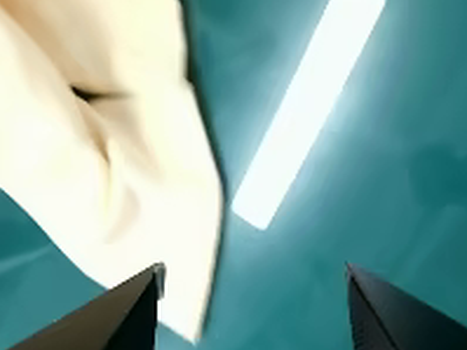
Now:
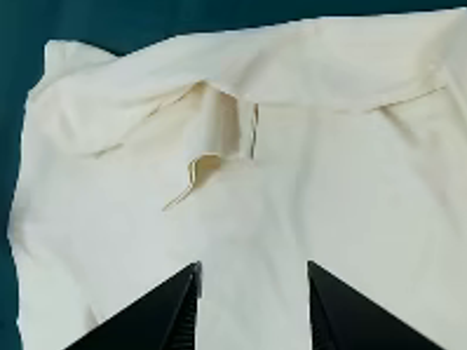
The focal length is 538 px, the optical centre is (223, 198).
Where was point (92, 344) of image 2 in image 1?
on the gripper
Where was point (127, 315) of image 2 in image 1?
on the gripper
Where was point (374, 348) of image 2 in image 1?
on the gripper
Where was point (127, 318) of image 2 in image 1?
on the gripper
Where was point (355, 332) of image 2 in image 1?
on the gripper
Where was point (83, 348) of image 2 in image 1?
on the gripper
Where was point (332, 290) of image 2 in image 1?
on the gripper
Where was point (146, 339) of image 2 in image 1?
on the gripper
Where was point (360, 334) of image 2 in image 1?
on the gripper
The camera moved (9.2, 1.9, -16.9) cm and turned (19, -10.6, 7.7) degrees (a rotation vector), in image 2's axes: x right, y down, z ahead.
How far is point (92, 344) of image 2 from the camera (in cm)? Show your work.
In image 1: it moves with the camera, so can't triangulate
Depth by eye ≈ 11.3 cm
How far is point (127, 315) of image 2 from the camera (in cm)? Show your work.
In image 1: it moves with the camera, so can't triangulate
Depth by eye ≈ 12.7 cm
